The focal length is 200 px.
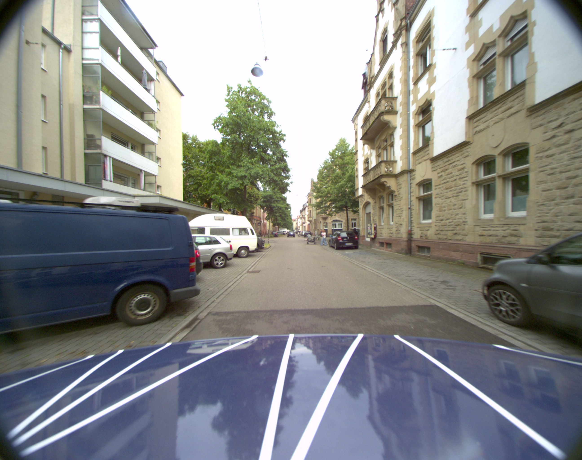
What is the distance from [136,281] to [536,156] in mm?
9471

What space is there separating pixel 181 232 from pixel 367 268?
7.03 metres

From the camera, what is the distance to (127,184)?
1649 centimetres

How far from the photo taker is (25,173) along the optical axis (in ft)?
24.7

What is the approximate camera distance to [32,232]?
8.83ft

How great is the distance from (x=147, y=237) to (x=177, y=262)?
63 centimetres

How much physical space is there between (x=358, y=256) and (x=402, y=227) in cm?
286

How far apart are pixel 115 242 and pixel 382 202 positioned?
47.9 ft

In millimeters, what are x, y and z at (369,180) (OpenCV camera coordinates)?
(5236, -3489, 13803)

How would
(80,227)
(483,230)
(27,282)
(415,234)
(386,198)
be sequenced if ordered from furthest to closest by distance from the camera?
(386,198) > (415,234) > (483,230) > (80,227) > (27,282)

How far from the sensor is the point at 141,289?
3.29m

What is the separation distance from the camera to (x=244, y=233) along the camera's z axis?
1197cm

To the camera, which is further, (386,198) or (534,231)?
(386,198)

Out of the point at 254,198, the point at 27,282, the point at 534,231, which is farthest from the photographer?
the point at 254,198

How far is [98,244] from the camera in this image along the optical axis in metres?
3.06

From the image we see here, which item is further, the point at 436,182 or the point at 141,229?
the point at 436,182

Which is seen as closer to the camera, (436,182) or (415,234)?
(436,182)

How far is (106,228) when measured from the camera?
10.3 ft

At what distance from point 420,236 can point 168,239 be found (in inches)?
428

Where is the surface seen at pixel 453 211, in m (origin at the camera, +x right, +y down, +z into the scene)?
(6.36, -0.82, 8.04)

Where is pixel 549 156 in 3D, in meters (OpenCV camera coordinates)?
(6.34, -1.87, 5.04)

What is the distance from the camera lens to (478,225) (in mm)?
7004

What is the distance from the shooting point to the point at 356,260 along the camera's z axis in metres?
10.2
